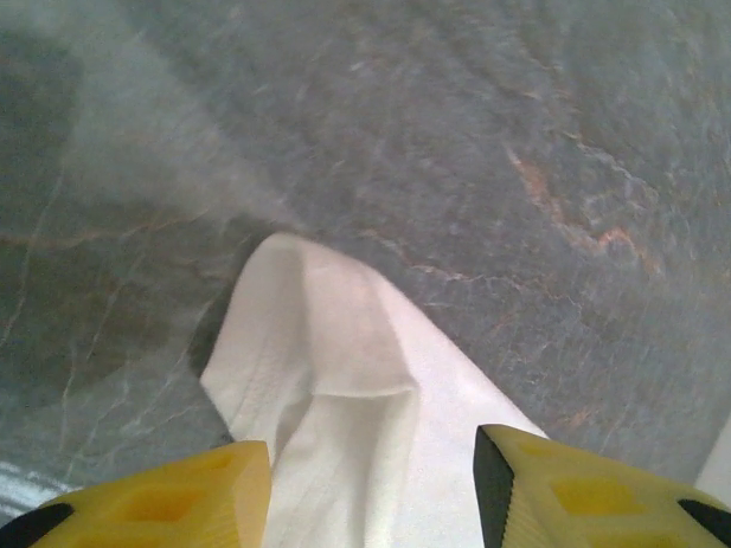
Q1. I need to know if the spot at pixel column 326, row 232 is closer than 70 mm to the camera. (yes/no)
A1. No

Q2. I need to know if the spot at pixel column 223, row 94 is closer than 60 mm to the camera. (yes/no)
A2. No

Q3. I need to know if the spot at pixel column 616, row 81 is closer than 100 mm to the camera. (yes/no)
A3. No

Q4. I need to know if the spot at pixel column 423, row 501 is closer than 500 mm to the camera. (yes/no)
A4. Yes

